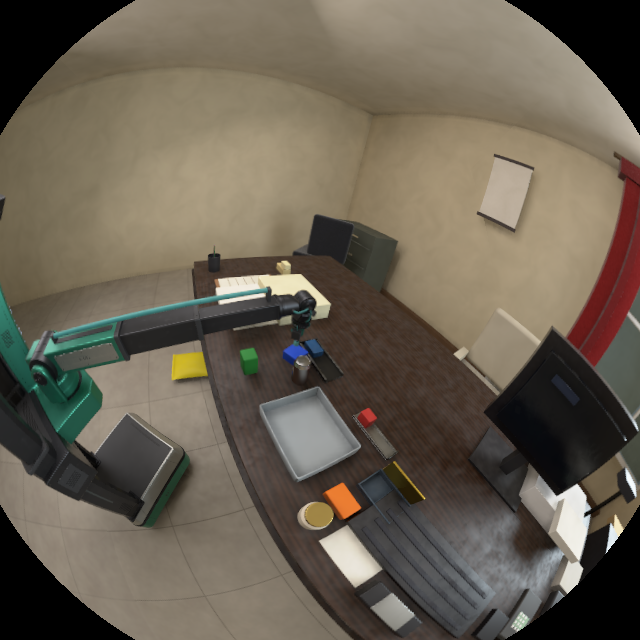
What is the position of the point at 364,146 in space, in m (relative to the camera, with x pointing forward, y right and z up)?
(3.025, 0.781, 3.044)

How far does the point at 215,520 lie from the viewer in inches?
29.94

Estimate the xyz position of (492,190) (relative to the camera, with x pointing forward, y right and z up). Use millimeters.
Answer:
(1575, 1834, 1377)

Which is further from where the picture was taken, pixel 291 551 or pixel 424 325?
pixel 424 325

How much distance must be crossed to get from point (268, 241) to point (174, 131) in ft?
7.47

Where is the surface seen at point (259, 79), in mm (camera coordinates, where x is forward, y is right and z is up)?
(1630, -809, 3216)

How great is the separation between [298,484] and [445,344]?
2.62 metres

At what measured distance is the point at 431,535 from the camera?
0.36 metres

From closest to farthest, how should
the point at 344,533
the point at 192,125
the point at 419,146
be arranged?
the point at 344,533, the point at 192,125, the point at 419,146

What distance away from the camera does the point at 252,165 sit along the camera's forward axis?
2484 mm

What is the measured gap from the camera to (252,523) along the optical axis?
809 mm

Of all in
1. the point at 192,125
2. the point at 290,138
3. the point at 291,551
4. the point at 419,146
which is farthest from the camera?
the point at 290,138

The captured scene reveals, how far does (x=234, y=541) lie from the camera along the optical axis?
69.0cm

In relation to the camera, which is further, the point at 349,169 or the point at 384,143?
the point at 349,169

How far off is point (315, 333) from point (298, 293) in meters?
0.37

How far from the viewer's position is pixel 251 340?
933mm

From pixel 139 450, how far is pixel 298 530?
38.40 inches

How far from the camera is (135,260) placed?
2332 mm

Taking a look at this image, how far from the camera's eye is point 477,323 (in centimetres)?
217.8

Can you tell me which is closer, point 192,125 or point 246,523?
point 246,523

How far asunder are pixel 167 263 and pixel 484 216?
4.11m

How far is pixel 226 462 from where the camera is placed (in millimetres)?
1077

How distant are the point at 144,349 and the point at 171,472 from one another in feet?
2.66
